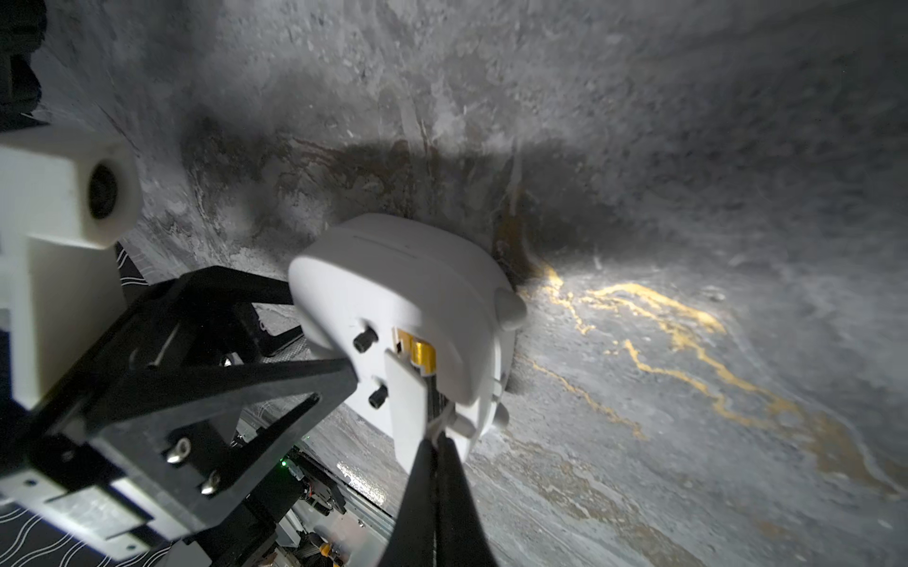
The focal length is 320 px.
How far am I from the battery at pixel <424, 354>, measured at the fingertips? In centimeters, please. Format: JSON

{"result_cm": 2.9}

